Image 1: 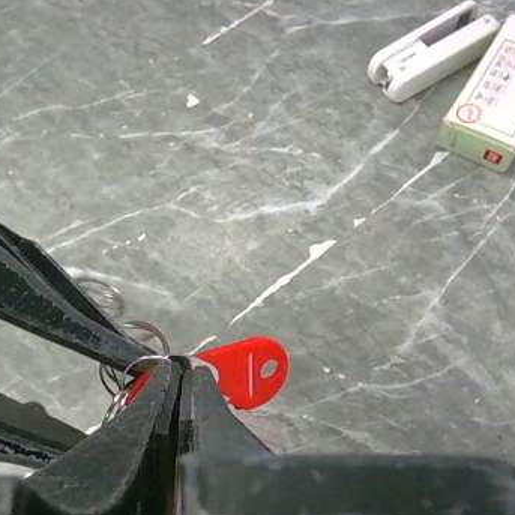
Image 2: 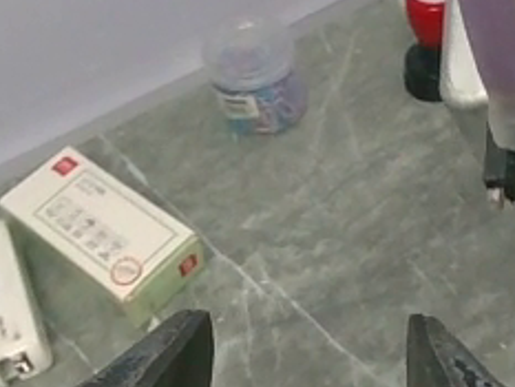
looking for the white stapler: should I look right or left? Left
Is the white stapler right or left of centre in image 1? Right
